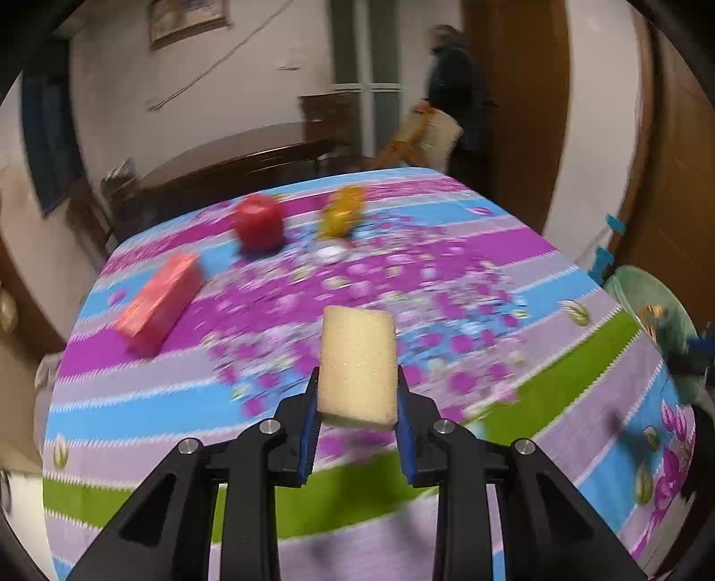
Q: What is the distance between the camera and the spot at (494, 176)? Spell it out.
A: sixty-nine inches
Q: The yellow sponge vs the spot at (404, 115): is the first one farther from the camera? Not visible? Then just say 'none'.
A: no
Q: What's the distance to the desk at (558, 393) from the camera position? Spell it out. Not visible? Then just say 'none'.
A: seven inches
